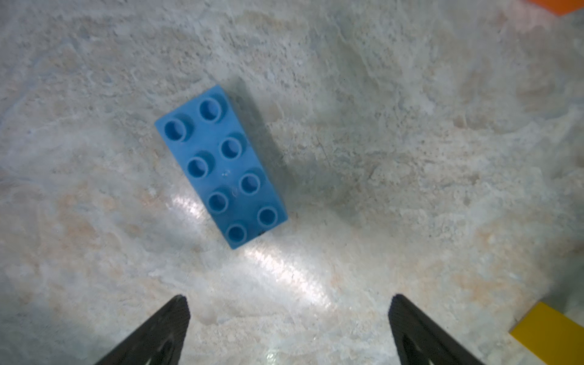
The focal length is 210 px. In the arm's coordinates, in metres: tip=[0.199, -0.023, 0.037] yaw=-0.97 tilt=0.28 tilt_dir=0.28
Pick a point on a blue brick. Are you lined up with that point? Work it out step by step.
Blue brick: pixel (201, 132)
Spot straight below the gripper: (283, 262)
Offset right in the picture: about -0.037 m
Offset up in the picture: about 0.072 m
Picture right, in the arm's axes = (cos(yaw), sin(yaw)) = (cos(-0.97), sin(-0.97)) = (0.565, -0.825)
Picture up, in the arm's axes = (-sin(yaw), cos(yaw)) = (0.825, 0.565)
Move = offset right * picture right + offset up * picture up = -0.037 * (0.565, -0.825) + 0.072 * (0.825, 0.565) = (0.038, 0.071) m
Goal = tip + move = (0.199, -0.023) + (0.038, 0.071) = (0.237, 0.048) m
Length of the move = sqrt(0.038^2 + 0.071^2) = 0.081 m
Lined up (within 0.02 m)? 0.081 >= 0.02, so no
